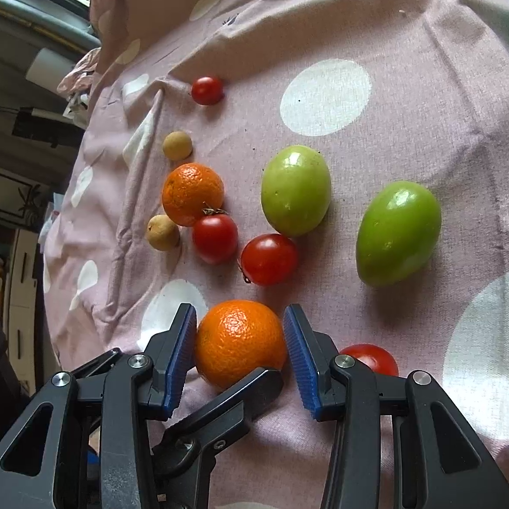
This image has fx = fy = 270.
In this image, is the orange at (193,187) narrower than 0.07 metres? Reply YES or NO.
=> YES
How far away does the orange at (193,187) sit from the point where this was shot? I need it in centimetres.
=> 15.9
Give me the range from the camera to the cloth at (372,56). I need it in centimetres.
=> 13.4
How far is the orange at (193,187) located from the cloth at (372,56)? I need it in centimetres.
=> 15.3
